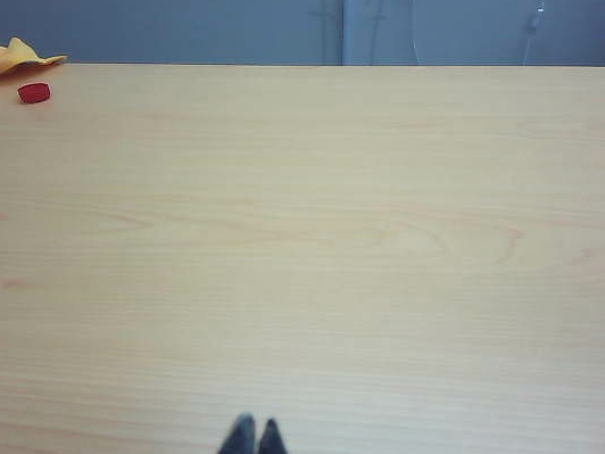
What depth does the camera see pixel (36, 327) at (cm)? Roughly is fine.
I'd estimate 30 cm.

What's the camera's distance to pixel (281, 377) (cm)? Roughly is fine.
Around 26 cm.

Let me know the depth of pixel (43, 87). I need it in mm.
It's about 612 mm away.

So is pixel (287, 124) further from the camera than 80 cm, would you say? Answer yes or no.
No

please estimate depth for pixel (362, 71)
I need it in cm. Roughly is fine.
Roughly 66 cm.

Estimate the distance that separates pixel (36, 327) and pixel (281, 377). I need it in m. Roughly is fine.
My estimate is 0.15 m.

